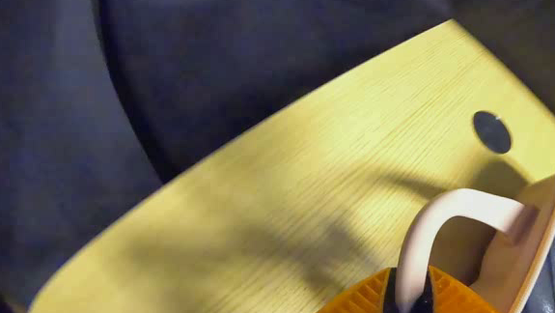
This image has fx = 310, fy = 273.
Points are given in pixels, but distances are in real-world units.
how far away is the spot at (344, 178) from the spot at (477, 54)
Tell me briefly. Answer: Around 23.9 centimetres.
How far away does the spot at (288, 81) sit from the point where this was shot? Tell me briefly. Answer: Maybe 37.6 centimetres.
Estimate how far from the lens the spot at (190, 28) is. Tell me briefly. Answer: About 33.2 centimetres.
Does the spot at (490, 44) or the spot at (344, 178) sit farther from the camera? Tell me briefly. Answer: The spot at (490, 44) is the more distant one.
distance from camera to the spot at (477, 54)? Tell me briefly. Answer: About 28.3 centimetres.
